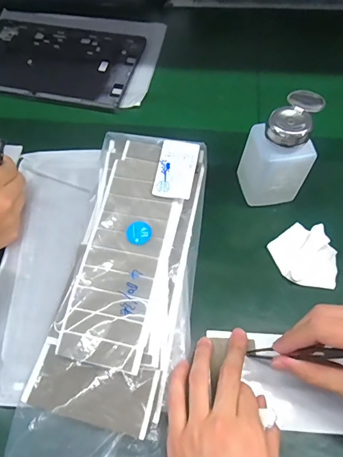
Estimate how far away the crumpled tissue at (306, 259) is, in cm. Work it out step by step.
Edge pixels: (269, 252), (337, 252)
True size ~ 7.0 cm
Size in the image = 337 - 269 = 68 px
Focal length ~ 380 px
Depth = focal length * true size / size in the image = 380 * 7.0 / 68 = 39.1 cm
